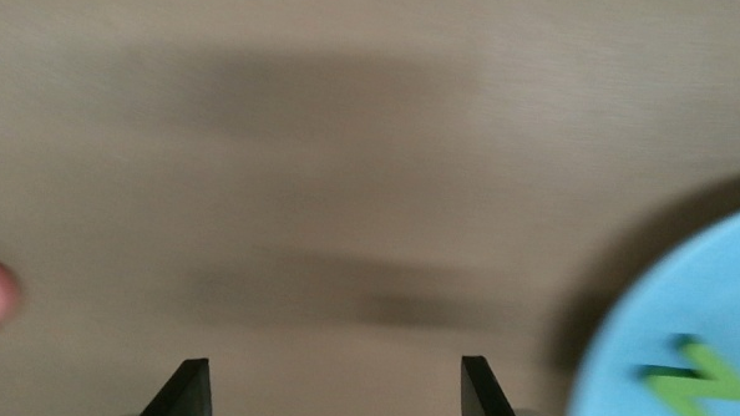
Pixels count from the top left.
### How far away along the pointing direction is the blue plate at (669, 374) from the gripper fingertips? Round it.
about 1 inch

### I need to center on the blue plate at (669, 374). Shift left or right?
right

